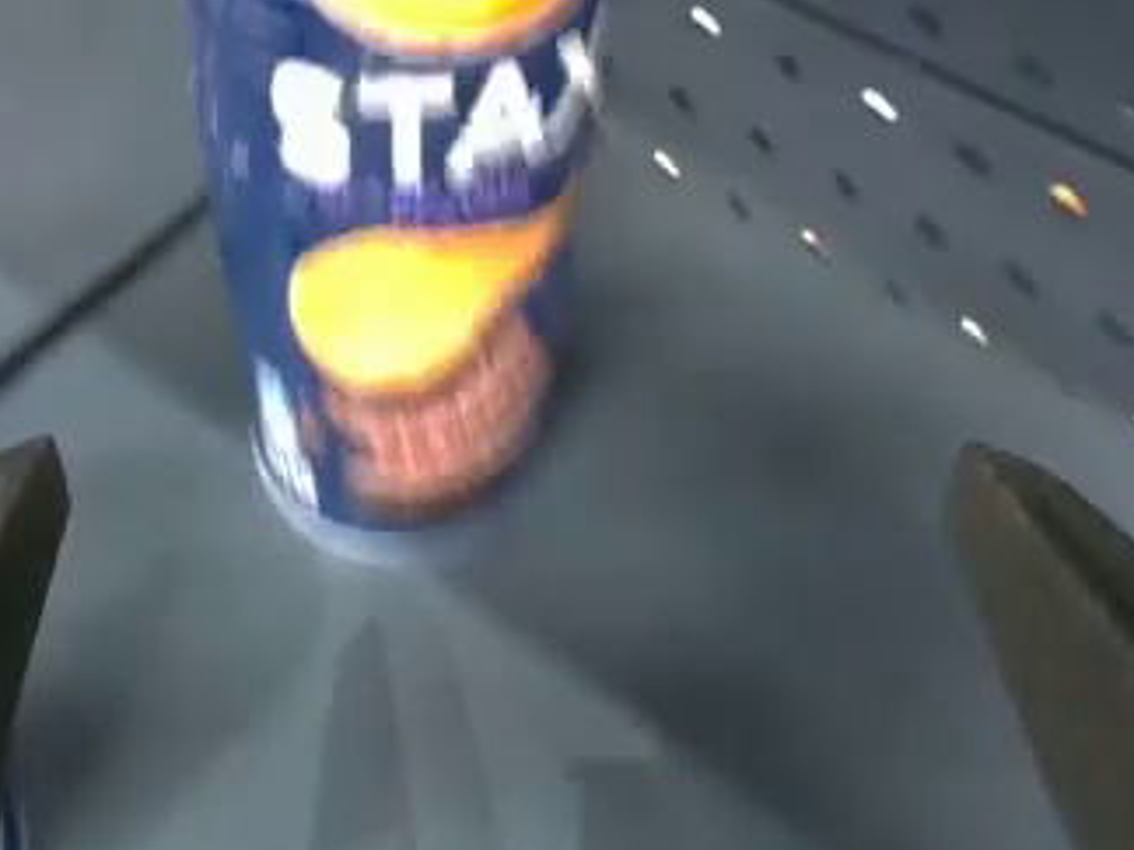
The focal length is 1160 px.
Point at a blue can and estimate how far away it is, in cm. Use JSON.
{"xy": [400, 204], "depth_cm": 16.4}
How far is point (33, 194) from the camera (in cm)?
30.9
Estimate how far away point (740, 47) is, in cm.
29.0
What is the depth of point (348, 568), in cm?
25.4
